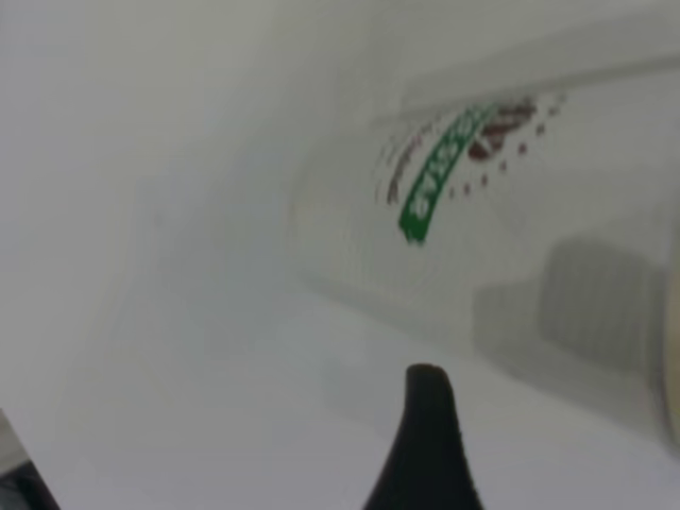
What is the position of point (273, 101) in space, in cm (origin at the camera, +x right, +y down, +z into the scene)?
(-3.2, -7.1, 28.6)

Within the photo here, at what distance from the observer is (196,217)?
0.340 meters

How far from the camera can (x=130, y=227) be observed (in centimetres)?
37.6

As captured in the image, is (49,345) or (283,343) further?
(49,345)

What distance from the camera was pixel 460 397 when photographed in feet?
0.905

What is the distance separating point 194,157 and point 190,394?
0.491ft

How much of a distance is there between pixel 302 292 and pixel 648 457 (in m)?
0.160

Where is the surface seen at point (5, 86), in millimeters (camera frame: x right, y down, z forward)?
(-210, -108, 404)

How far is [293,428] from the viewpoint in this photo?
1.137ft

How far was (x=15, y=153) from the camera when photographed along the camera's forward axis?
0.422m

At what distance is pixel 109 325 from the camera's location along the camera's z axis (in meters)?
0.422

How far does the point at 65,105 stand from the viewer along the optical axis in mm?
374

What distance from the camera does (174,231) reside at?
0.353 m

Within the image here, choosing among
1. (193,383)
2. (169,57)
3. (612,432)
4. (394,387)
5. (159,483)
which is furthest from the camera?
(159,483)

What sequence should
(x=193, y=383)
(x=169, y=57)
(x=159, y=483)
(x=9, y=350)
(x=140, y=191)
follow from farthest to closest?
(x=9, y=350) > (x=159, y=483) > (x=193, y=383) > (x=140, y=191) > (x=169, y=57)

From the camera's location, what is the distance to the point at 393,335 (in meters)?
0.286

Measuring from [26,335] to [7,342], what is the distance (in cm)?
3.5

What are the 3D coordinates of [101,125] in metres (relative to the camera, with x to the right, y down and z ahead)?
(-0.135, -0.075, 0.361)

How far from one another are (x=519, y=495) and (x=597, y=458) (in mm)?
42

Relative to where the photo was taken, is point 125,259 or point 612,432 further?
point 125,259

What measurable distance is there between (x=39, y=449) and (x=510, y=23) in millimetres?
511

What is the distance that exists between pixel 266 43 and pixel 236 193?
0.074 m

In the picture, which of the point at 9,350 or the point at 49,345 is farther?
the point at 9,350
